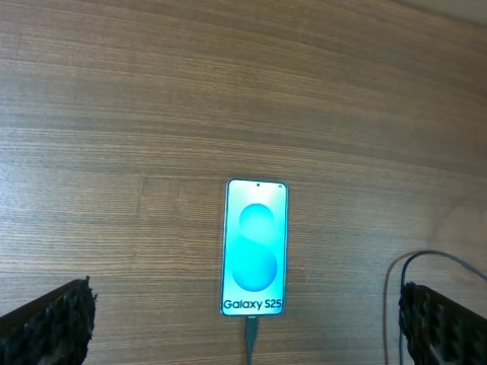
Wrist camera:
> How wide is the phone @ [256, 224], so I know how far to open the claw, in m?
Just about 0.069m.
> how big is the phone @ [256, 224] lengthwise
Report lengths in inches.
Maybe 5.7in.
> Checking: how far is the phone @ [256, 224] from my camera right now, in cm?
Depth: 36.4cm.
